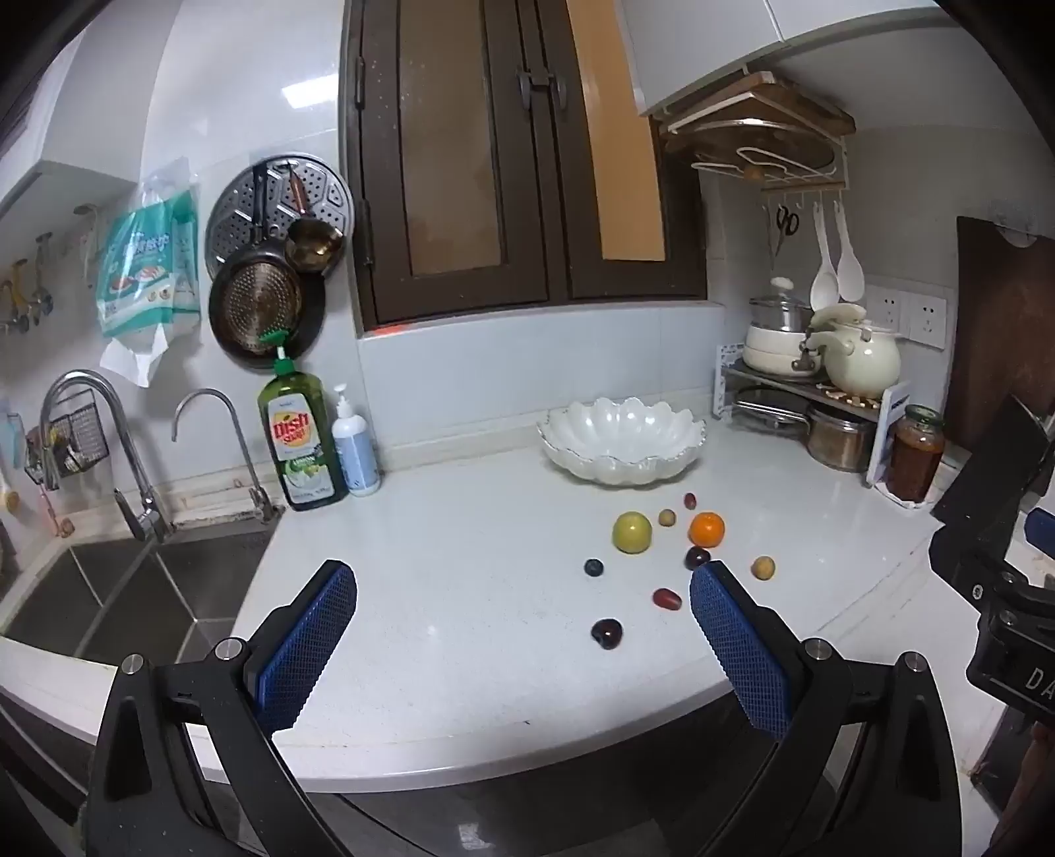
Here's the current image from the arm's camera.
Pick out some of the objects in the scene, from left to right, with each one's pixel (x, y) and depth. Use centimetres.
- black frying pan: [256, 292]; 53.0 cm
- green dish soap bottle: [292, 406]; 55.3 cm
- white pump bottle: [351, 435]; 60.8 cm
- white scalloped bowl: [606, 442]; 75.4 cm
- dark purple cherry: [608, 633]; 33.4 cm

